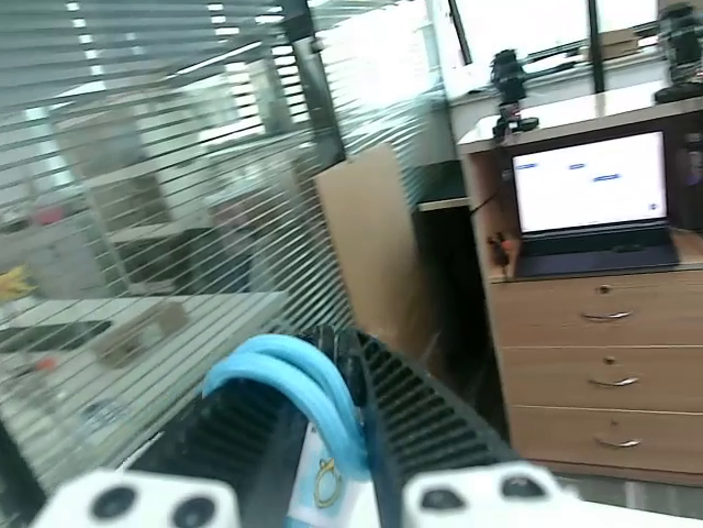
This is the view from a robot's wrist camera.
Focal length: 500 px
The range from the camera to the spot at pixel 698,430 is 113 centimetres.
The estimated depth of the spot at pixel 669,136 from the camera is 110 centimetres.
The spot at pixel 118,317 lies at roughly 73 centimetres from the camera.
Between the spot at pixel 241,235 and the spot at pixel 520,169, the nearer to the camera turns out to be the spot at pixel 241,235.
The spot at pixel 525,419 sits 130 centimetres from the camera.
The spot at pixel 369,66 sits 135 centimetres from the camera.
